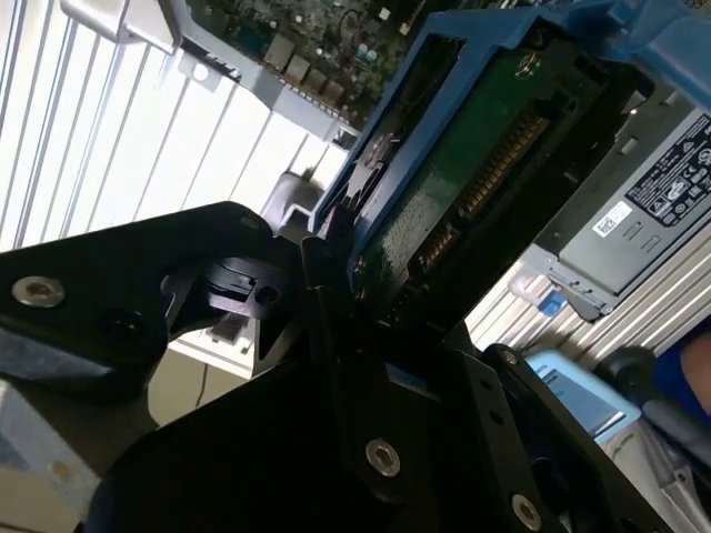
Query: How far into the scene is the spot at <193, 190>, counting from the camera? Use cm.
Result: 46.9
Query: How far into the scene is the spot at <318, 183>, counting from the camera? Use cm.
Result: 46.5
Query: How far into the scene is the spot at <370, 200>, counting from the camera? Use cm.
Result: 14.0
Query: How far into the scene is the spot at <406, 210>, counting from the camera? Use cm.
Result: 11.5
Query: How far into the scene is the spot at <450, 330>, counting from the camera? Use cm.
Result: 10.9
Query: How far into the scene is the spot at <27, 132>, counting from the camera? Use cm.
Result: 43.4
